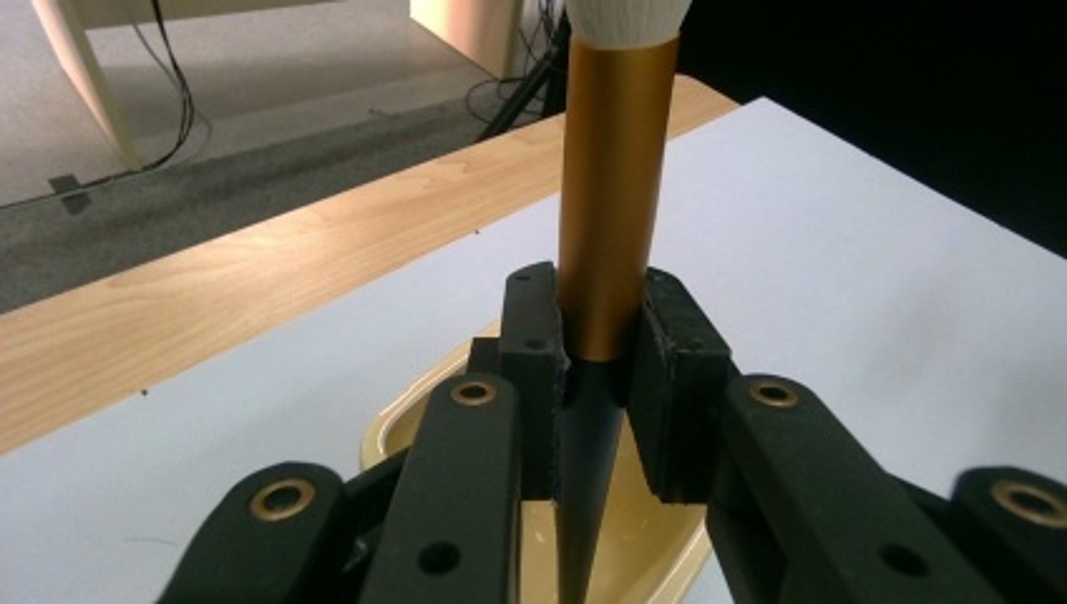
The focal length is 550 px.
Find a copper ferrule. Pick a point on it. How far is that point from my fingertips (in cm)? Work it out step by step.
Where the fingertips would meet: pixel (580, 338), depth ~ 11.4 cm
Copper ferrule: pixel (620, 81), depth ~ 7.5 cm
Ahead = object depth - fingertip depth = 7.5 - 11.4 = -3.9 cm
Right of the fingertips ~ 0.2 cm
Down from the fingertips ~ -3.8 cm
Straight-line distance = sqrt(ahead**2 + right**2 + down**2) = sqrt((-3.9)**2 + 0.2**2 + (-3.8)**2) = 5.4 cm
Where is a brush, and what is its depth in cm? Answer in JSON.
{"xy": [625, 31], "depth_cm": 7.1}
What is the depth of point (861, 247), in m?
0.42
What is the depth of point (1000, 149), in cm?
59.0
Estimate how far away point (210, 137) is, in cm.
143.4
